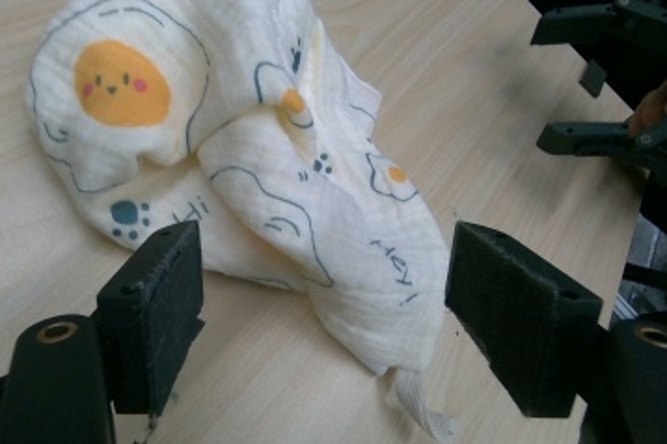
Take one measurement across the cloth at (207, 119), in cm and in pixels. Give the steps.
Real size ≈ 16.9 cm
Edges: (45, 37), (441, 237)
Size in the image = √((441 - 45)² + (237 - 37)²) = 444 px
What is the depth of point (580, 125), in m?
0.232
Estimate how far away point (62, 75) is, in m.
0.136
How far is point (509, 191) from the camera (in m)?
0.254
